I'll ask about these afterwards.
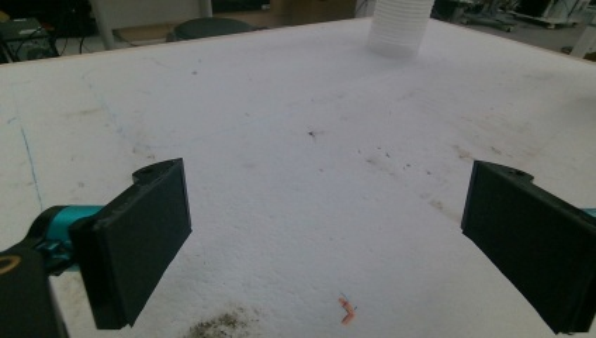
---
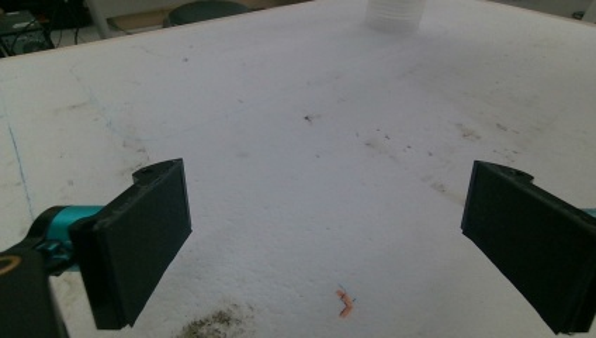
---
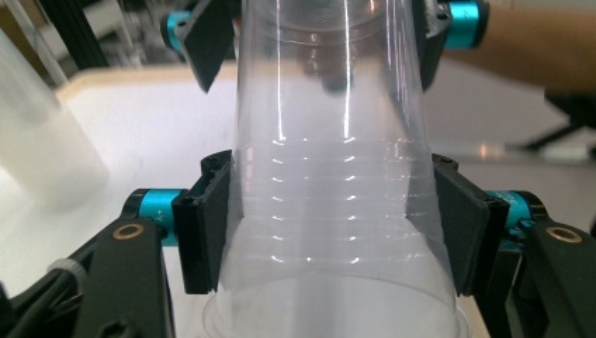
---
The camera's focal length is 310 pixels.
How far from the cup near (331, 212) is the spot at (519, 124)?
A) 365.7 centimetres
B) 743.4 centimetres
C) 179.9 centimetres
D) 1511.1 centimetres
C
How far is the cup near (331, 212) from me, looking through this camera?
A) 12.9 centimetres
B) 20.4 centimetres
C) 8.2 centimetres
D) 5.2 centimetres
C
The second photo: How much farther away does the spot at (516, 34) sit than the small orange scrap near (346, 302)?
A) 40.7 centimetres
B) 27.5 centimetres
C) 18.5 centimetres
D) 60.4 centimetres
B
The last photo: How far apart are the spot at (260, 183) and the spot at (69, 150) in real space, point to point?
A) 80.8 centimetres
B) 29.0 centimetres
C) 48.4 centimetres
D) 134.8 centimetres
B
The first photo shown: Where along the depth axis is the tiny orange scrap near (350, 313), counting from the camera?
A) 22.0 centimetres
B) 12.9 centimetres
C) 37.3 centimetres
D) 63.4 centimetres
B
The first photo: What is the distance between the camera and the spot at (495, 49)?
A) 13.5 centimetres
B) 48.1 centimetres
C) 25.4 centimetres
B
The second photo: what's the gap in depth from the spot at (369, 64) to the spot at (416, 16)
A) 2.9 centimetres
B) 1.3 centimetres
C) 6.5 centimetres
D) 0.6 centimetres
C
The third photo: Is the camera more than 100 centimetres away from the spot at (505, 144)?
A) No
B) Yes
B
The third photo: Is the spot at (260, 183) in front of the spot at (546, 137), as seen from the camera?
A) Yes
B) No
A
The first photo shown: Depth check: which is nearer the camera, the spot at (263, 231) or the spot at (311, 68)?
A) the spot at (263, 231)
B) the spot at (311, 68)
A
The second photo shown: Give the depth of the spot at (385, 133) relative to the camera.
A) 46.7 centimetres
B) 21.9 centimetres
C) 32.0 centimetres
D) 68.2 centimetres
B
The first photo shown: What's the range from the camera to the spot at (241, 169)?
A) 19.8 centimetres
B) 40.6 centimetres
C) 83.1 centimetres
A
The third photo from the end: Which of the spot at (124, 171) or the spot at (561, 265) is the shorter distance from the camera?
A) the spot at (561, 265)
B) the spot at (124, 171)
A
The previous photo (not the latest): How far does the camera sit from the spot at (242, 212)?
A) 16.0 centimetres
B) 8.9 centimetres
A
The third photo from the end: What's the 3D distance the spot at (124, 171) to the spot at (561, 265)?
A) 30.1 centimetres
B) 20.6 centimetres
B
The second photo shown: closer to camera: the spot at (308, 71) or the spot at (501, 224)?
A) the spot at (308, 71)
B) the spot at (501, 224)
B
